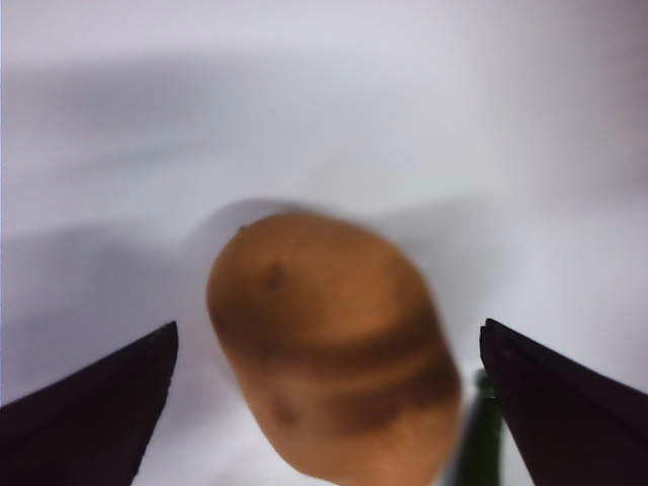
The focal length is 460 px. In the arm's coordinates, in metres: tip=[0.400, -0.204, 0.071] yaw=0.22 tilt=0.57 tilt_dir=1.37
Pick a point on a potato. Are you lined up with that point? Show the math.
Potato: pixel (334, 349)
Going straight down, the gripper lands at: (331, 336)
Gap right in the picture ≈ -0.002 m
Gap up in the picture ≈ -0.004 m
Picture right, in the arm's axes = (cos(yaw), sin(yaw)) = (cos(0.22), sin(0.22)) = (0.976, 0.218)
Picture up, in the arm's axes = (-sin(yaw), cos(yaw)) = (-0.218, 0.976)
Move = gap right × picture right + gap up × picture up = -0.002 × (0.976, 0.218) + (-0.004) × (-0.218, 0.976) = (-0.001, -0.004) m
New position = tip + move = (0.400, -0.204) + (-0.001, -0.004) = (0.399, -0.208) m
Distance to move = √((-0.001)² + (-0.004)²) = 0.004 m
Lined up (within 0.02 m)? 0.004 < 0.02, so yes
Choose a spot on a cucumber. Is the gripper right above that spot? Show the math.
Cucumber: pixel (481, 435)
Going straight down, the gripper lands at: (331, 336)
Gap right in the picture ≈ 0.024 m
Gap up in the picture ≈ -0.021 m
Picture right, in the arm's axes = (cos(yaw), sin(yaw)) = (cos(0.22), sin(0.22)) = (0.976, 0.218)
Picture up, in the arm's axes = (-sin(yaw), cos(yaw)) = (-0.218, 0.976)
Move = gap right × picture right + gap up × picture up = 0.024 × (0.976, 0.218) + (-0.021) × (-0.218, 0.976) = (0.028, -0.015) m
New position = tip + move = (0.400, -0.204) + (0.028, -0.015) = (0.428, -0.219) m
Distance to move = √(0.028² + (-0.015)²) = 0.032 m
Lined up (within 0.02 m)? 0.032 ≥ 0.02, so no
